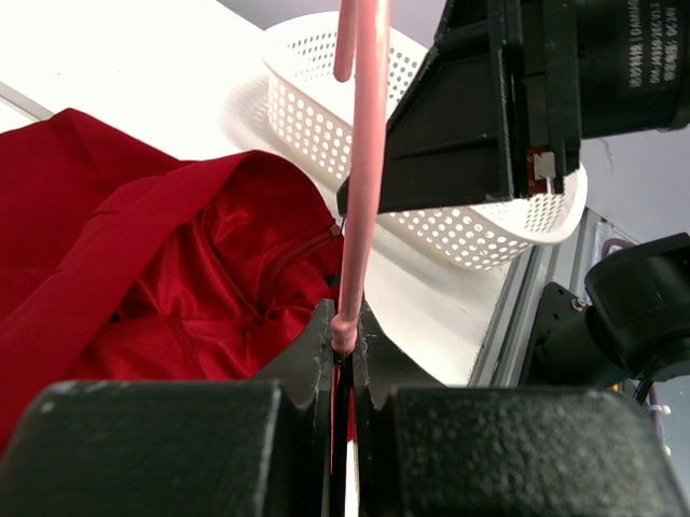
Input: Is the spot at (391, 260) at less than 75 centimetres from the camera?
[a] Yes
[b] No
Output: [a]
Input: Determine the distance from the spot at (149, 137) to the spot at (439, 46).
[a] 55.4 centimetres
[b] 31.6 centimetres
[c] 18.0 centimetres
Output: [b]
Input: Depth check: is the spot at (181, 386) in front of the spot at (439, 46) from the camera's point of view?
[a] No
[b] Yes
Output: [b]
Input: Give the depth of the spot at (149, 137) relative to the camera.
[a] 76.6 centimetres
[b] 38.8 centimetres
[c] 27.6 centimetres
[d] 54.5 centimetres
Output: [b]
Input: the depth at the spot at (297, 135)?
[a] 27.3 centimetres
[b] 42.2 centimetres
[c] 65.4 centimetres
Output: [b]
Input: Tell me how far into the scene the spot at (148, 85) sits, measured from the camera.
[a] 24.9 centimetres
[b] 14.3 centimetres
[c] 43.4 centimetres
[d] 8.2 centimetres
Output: [c]
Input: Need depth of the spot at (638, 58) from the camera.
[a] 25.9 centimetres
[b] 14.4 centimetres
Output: [b]
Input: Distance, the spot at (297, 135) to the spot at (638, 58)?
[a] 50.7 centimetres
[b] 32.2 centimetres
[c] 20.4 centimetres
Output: [b]
